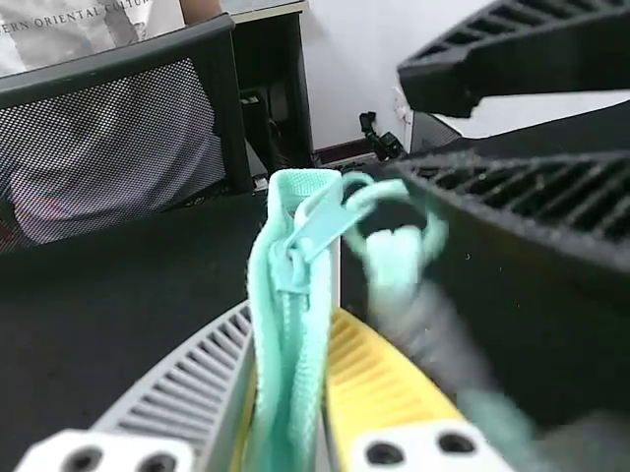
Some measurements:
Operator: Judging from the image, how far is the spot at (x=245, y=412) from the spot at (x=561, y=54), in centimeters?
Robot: About 9.5 centimeters
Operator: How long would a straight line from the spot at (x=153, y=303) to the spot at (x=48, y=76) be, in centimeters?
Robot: About 24.6 centimeters
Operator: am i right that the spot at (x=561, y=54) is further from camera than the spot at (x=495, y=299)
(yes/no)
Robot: No
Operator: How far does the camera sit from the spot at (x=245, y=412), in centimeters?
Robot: About 9.4 centimeters
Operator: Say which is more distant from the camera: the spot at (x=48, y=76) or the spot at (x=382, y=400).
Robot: The spot at (x=48, y=76)
